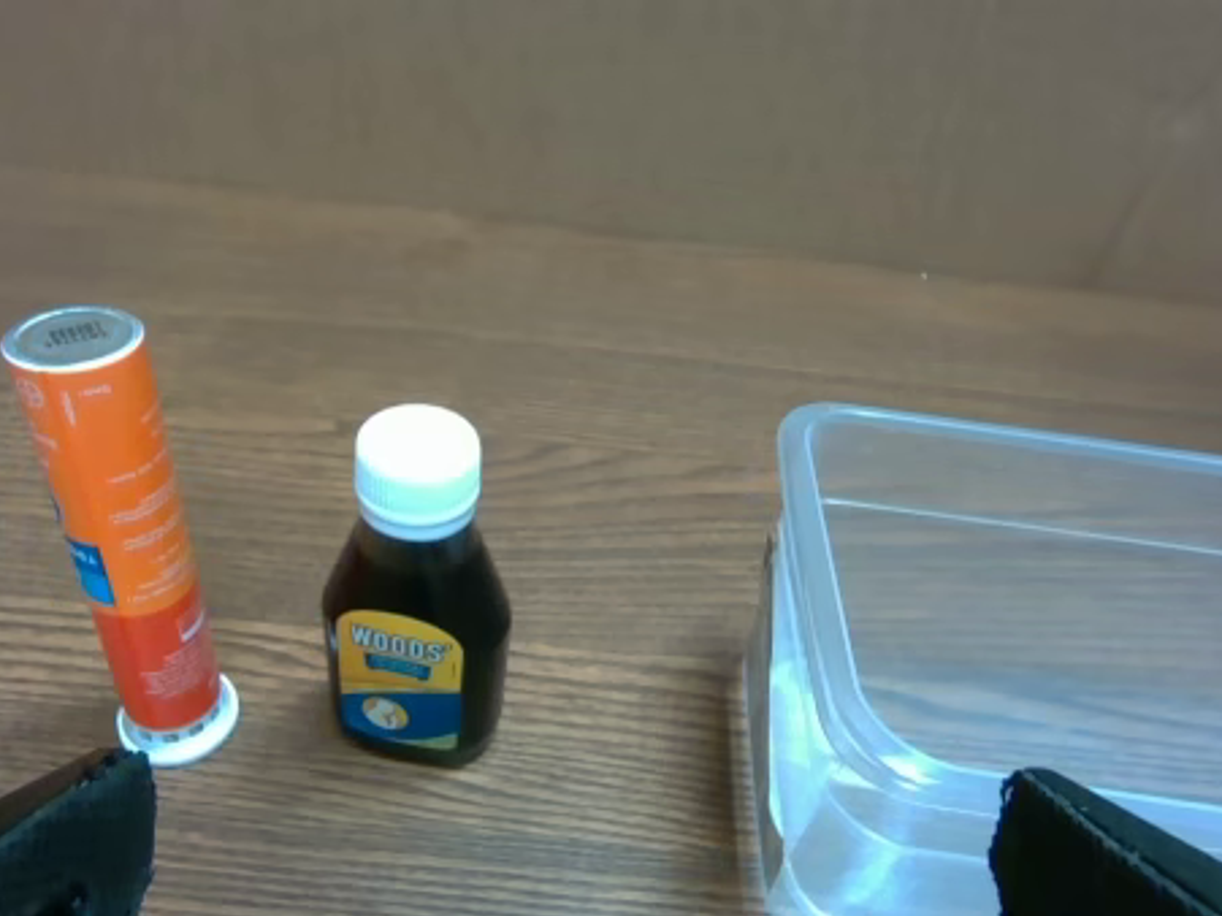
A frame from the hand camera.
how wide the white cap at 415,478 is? 28 mm wide.
